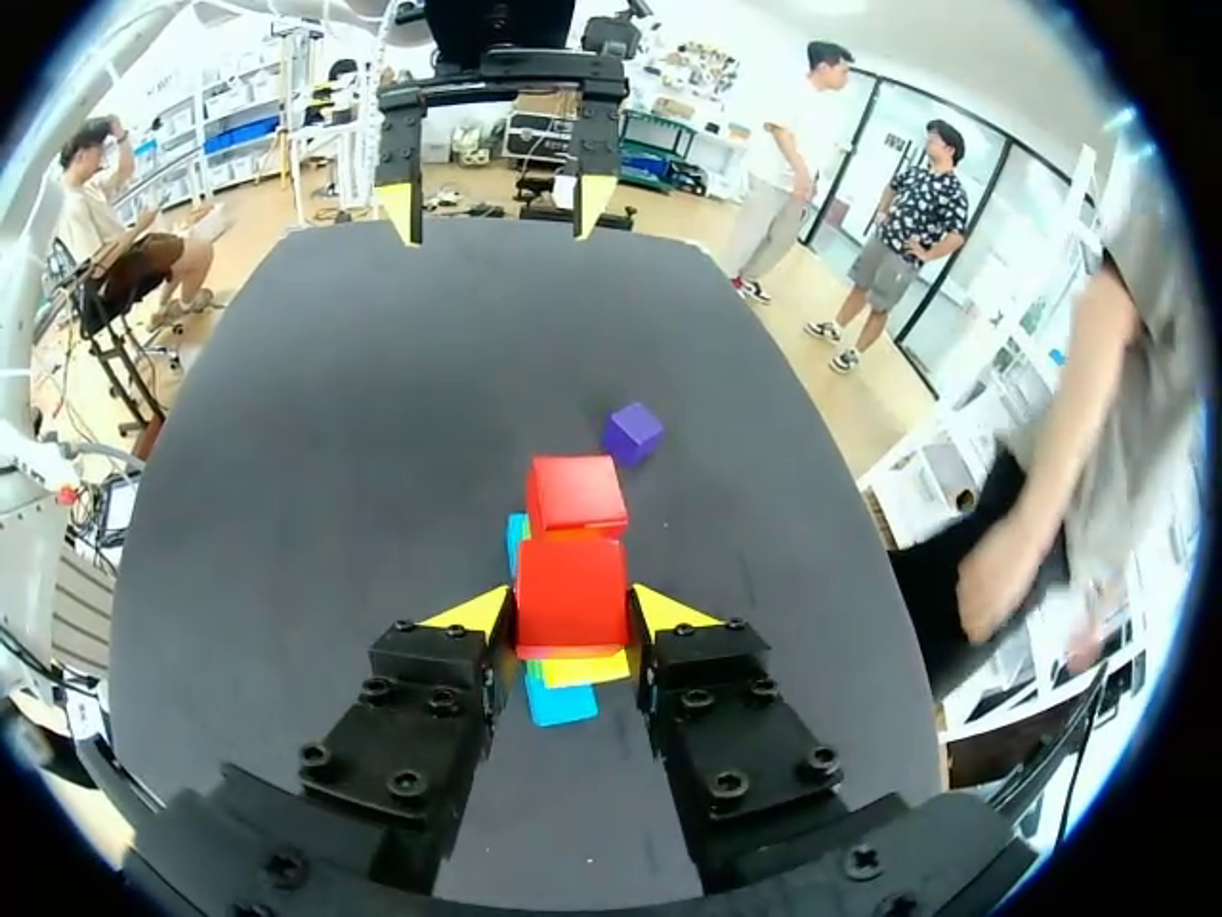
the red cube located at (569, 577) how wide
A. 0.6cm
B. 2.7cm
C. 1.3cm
B

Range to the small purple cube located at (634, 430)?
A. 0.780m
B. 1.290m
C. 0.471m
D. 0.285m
D

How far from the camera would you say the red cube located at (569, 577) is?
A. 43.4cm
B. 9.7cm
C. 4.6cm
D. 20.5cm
B

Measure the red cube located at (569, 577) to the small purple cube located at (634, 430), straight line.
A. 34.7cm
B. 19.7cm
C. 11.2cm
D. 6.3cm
B

